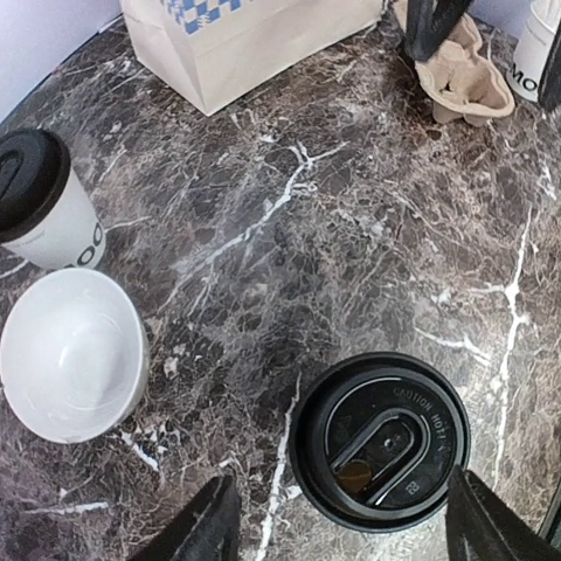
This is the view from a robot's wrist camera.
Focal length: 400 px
Pushing the black-lidded white cup to the blue-checked white paper bag at (212,49) moves it, in depth from the camera, farther
Horizontal move in the image needed to bring the blue-checked white paper bag at (212,49) to the black-lidded white cup: left.
The black-lidded white cup is the target; the vertical direction the blue-checked white paper bag at (212,49) needs to travel in the image is down.
